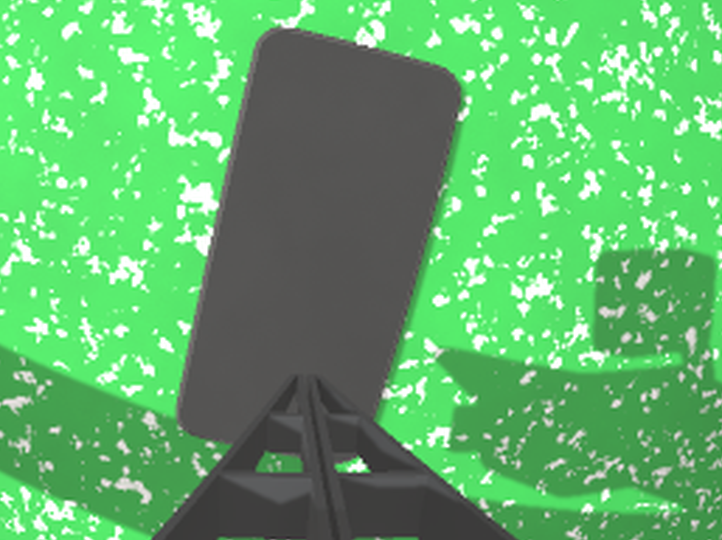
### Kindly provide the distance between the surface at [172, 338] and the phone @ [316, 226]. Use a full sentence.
The distance separating the surface at [172, 338] and the phone @ [316, 226] is roughly 70 millimetres.

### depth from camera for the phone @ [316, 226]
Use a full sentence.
The camera's distance to the phone @ [316, 226] comes out to 212 millimetres.

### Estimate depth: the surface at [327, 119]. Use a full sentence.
Along the camera's viewing axis, the surface at [327, 119] is 205 millimetres out.

